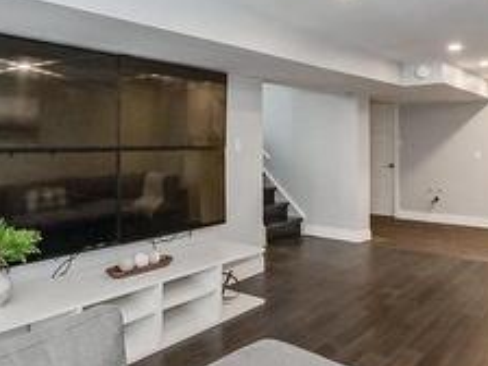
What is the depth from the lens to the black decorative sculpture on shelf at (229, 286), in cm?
414.1
